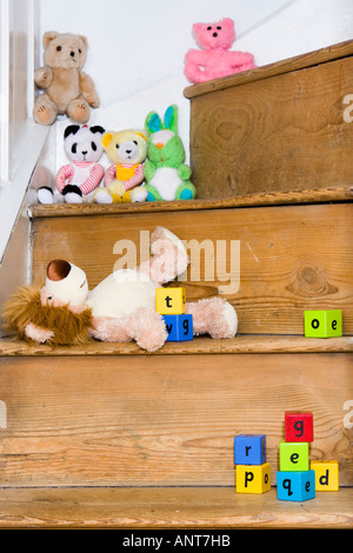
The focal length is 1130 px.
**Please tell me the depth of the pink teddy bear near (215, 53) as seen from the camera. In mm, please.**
Around 2040 millimetres.

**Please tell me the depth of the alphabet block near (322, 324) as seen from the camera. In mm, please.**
Around 1600 millimetres.

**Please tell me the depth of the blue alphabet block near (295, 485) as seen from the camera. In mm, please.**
Around 1485 millimetres.

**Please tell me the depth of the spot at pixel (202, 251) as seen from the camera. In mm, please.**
Around 1737 millimetres.

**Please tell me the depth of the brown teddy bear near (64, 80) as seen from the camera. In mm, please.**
Around 2040 millimetres.

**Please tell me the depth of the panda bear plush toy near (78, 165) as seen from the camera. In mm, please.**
Around 2025 millimetres.

